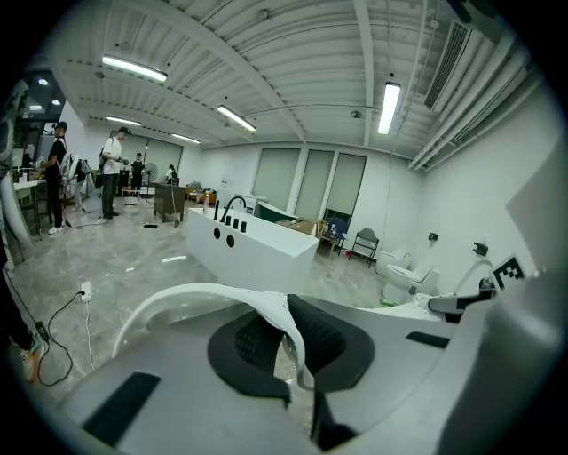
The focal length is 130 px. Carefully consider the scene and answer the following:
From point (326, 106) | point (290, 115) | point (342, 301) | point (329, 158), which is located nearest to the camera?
point (342, 301)

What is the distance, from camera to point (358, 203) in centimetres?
310.5

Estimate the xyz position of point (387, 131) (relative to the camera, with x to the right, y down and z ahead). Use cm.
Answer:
(179.4, -167.8, 165.0)

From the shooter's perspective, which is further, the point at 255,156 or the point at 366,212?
the point at 255,156

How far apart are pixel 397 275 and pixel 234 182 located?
549.1 centimetres

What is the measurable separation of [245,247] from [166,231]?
1.911 meters

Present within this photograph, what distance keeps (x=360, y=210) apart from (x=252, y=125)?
3.479 meters

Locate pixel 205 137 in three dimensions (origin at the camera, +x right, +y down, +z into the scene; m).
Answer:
(-3.016, -3.578, 4.227)

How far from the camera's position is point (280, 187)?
4199 mm

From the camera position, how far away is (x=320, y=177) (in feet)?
11.868

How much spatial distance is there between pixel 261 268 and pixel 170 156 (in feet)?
21.816

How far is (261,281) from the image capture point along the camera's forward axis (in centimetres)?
97.7

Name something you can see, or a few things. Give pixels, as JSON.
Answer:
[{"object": "ribbed white ceiling", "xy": [294, 54]}]

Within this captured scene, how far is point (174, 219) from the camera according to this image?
2.472 m

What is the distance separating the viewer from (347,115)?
6.784 feet

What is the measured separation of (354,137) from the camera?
8.969ft

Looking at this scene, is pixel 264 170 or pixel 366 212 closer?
pixel 366 212

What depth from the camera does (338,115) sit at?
2.145 m
